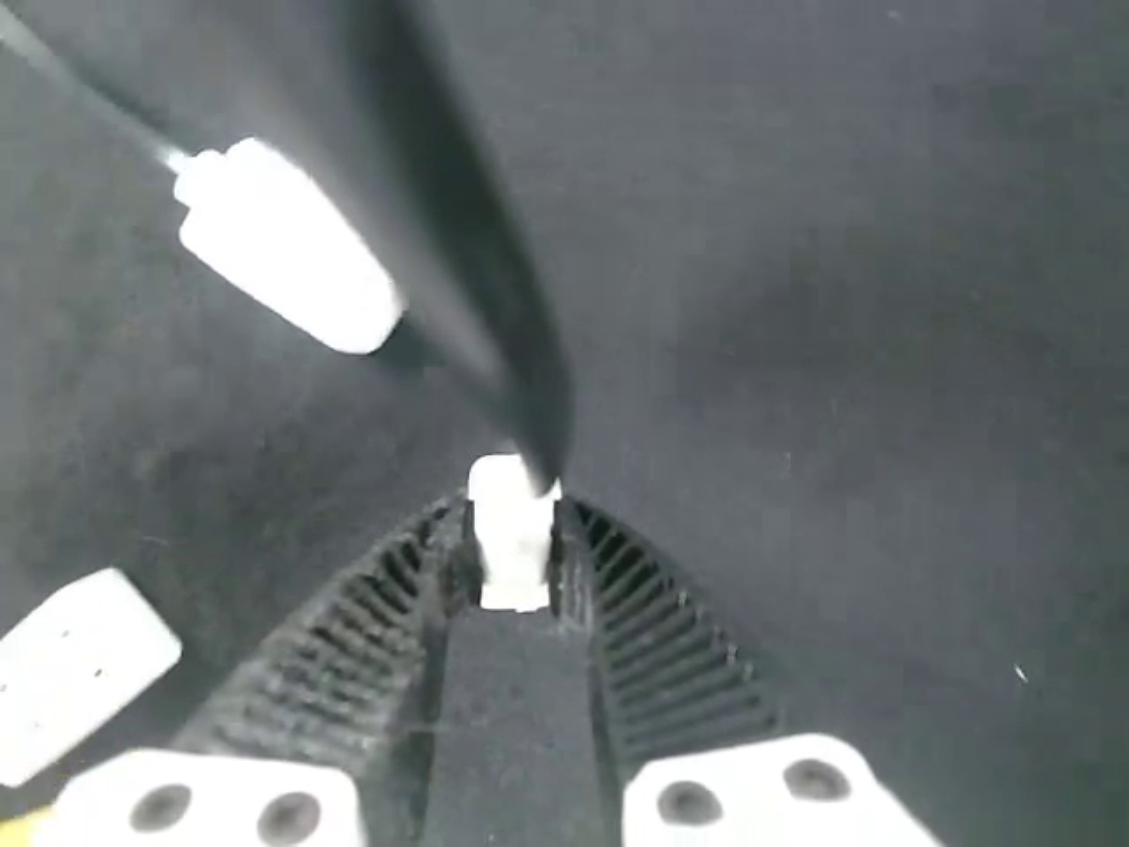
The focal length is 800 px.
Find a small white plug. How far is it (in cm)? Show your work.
Pixel: (512, 512)
Endpoints: (475, 532), (551, 532)
Size in pixels = 551 - 475 = 76 px
True size ≈ 1.2 cm
Depth = focal length · true size / size in pixels = 800 · 1.2 / 76 = 12.6 cm
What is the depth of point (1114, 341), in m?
0.200
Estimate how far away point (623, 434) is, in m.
0.203
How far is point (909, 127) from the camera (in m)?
0.197
